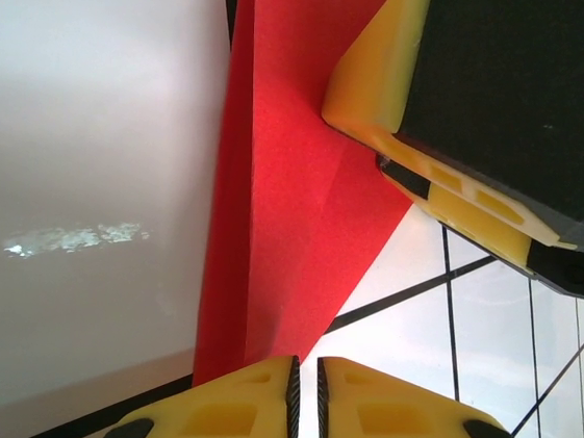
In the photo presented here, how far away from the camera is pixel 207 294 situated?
0.316 feet

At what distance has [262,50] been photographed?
0.347 feet

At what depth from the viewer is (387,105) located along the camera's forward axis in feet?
0.253

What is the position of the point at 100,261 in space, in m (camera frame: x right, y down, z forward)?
(-0.038, 0.008, 0.082)

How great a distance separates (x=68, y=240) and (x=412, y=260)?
0.119m

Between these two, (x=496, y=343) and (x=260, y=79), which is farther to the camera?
(x=496, y=343)

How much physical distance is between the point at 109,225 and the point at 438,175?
0.219 ft

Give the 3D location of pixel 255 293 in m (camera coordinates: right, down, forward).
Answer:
(-0.009, 0.018, 0.102)

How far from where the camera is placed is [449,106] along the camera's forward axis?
71mm

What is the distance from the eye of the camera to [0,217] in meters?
0.071

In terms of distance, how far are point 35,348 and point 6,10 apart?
0.060 metres

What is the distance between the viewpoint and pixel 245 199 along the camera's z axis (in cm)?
10.3

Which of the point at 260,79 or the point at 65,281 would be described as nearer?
the point at 65,281

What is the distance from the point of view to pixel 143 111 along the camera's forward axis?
0.291ft

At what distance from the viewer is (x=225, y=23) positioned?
0.340 feet

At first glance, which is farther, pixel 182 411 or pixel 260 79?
pixel 260 79

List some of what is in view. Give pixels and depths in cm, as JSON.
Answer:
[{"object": "paper", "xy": [284, 212], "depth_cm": 11.0}]
